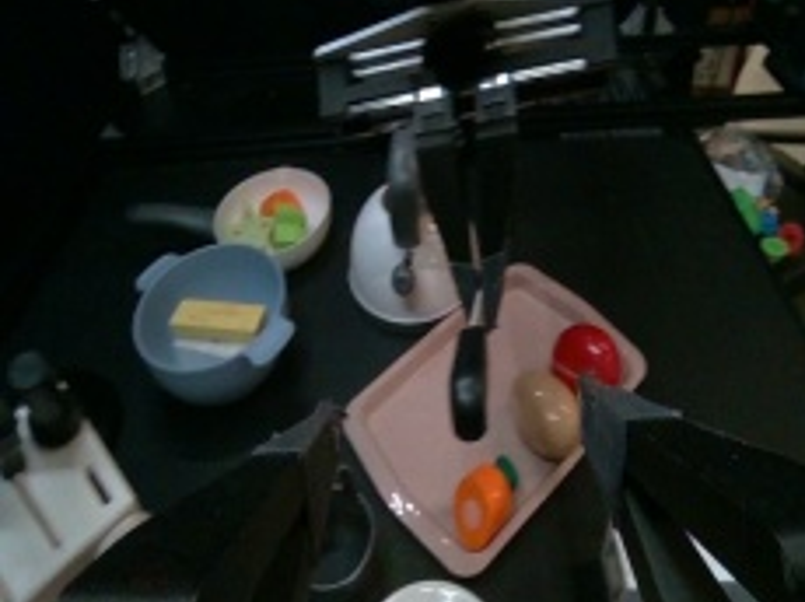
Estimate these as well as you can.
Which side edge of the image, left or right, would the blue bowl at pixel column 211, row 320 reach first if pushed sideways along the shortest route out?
left
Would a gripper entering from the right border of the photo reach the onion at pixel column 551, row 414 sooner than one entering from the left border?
yes
